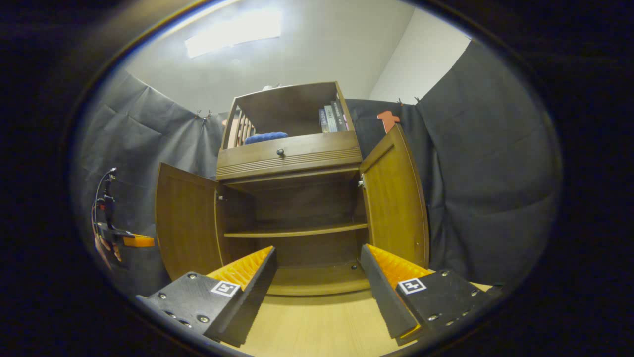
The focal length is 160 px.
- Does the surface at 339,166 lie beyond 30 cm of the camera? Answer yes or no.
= Yes
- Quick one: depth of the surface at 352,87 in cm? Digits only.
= 206.4
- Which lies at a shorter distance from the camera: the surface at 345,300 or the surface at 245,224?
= surface at 345,300
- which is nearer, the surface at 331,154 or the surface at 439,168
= surface at 331,154
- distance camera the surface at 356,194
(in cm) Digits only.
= 64.6
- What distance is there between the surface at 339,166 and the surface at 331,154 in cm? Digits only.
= 5.5
